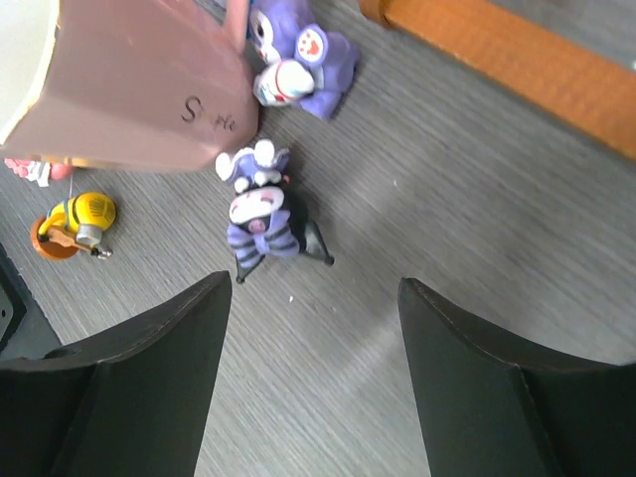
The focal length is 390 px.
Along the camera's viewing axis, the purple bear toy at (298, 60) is 15.8 cm out.
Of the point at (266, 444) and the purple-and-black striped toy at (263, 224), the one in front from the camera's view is the purple-and-black striped toy at (263, 224).
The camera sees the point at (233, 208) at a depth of 17.3 cm.
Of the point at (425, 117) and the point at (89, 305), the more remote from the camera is the point at (89, 305).
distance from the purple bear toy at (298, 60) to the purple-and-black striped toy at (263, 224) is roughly 6.9 cm
